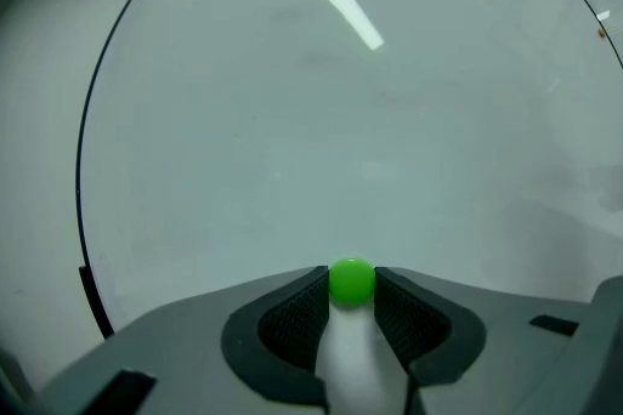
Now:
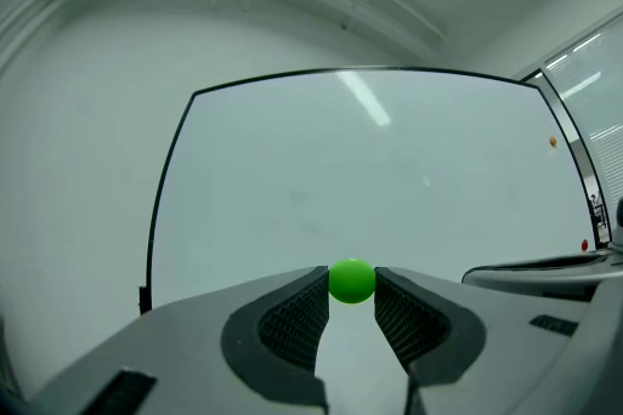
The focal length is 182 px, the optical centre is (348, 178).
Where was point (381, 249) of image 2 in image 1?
[486, 94]
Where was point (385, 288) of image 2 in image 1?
on the gripper
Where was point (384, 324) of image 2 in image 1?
on the gripper
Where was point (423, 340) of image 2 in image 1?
on the gripper
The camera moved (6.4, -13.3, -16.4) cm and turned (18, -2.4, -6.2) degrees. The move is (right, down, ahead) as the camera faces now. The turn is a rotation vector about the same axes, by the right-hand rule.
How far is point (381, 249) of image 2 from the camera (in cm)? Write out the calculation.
In image 1: (486, 94)
Lens distortion: too large to triangulate
Depth ≈ 28.9 cm
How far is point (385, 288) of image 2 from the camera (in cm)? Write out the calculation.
In image 1: it moves with the camera, so can't triangulate
Depth ≈ 9.9 cm
